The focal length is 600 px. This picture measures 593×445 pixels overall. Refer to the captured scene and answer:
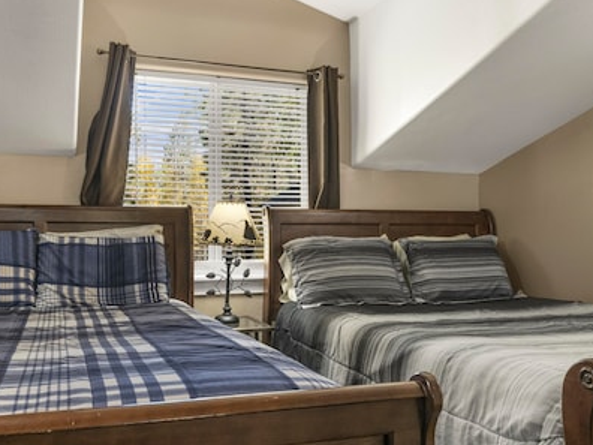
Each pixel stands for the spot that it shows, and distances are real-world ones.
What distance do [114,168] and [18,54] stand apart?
77 cm

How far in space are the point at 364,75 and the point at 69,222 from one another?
1884mm

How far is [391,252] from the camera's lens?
327 centimetres

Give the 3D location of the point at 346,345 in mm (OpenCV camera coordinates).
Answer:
(204, 507, 2499)

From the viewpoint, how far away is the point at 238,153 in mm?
3493

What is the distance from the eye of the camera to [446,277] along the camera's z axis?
3.18 m

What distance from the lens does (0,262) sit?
2.48 metres

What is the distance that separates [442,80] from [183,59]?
1.39 m

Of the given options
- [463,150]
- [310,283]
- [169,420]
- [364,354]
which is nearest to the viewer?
[169,420]

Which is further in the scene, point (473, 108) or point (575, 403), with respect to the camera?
point (473, 108)

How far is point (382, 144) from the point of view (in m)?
3.48

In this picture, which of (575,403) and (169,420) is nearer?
(169,420)

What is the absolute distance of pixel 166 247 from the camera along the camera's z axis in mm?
3103

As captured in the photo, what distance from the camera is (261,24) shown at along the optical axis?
11.6ft

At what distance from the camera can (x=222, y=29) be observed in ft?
11.3

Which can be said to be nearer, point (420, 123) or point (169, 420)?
point (169, 420)

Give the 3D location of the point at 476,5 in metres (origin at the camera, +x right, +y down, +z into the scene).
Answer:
(0.82, -0.99, 2.84)

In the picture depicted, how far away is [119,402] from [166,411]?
0.23 metres

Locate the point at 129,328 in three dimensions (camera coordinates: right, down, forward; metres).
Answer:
(-0.56, 0.36, 1.98)

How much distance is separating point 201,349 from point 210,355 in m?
0.09

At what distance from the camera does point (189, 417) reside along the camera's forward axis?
3.17 ft

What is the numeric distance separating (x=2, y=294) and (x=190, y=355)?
129cm

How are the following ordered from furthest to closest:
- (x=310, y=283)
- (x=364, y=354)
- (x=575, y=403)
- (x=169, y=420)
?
(x=310, y=283) > (x=364, y=354) > (x=575, y=403) > (x=169, y=420)
